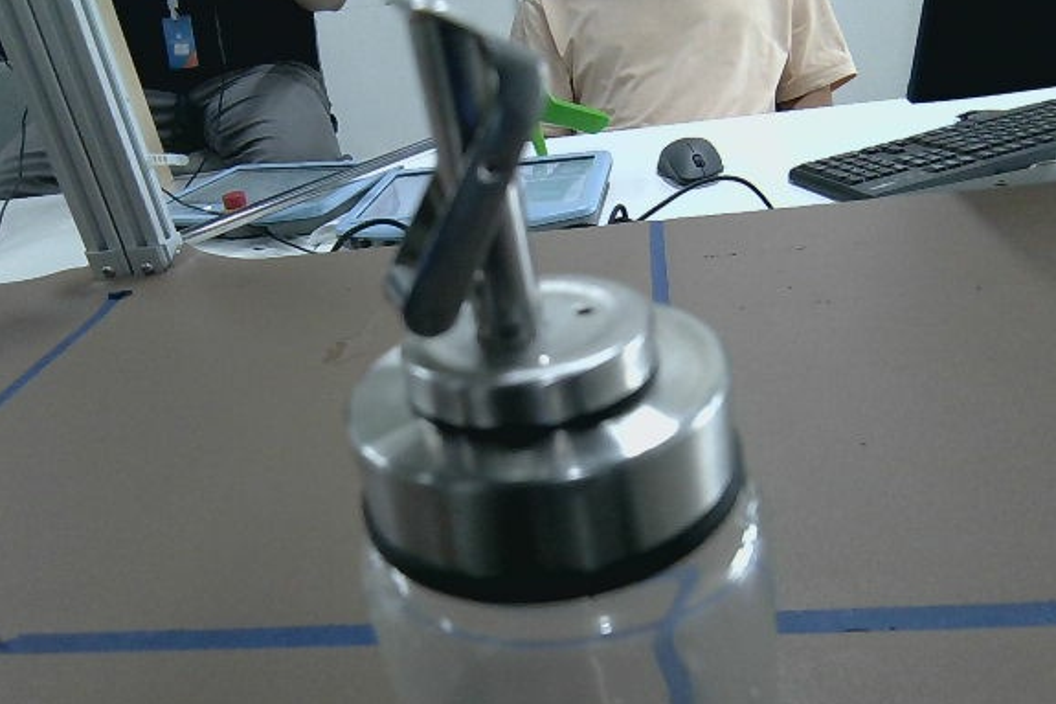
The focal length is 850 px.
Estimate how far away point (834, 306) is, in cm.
47.7
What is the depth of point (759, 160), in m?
1.049
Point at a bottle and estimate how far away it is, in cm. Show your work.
Pixel: (570, 578)
Edges: (354, 446), (727, 410)
Size in pixels = √((727 − 354)² + (446 − 410)²) = 375 px
True size ≈ 4.9 cm
Distance = focal length × true size / size in pixels = 850 × 4.9 / 375 = 11.1 cm
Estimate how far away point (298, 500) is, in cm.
38.3
